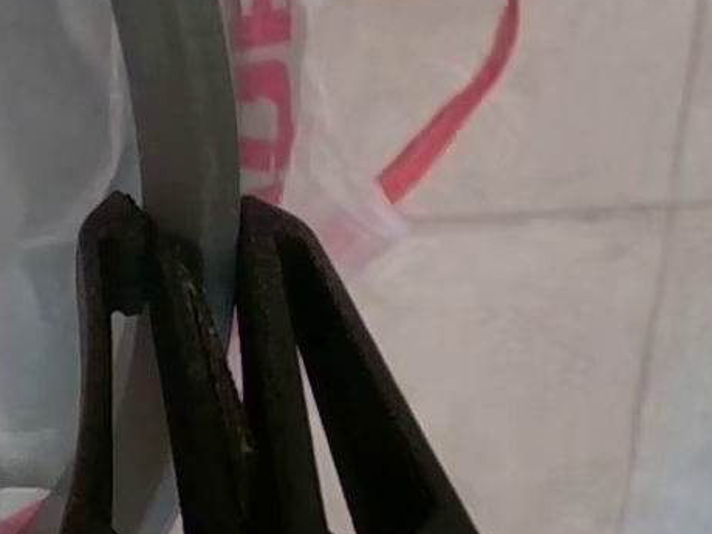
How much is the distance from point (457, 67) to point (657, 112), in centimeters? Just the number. 8.4
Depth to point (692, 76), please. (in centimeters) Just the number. 43.0
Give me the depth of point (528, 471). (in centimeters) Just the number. 51.2
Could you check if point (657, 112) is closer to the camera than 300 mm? No.
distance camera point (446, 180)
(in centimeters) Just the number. 43.5
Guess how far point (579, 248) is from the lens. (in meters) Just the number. 0.459
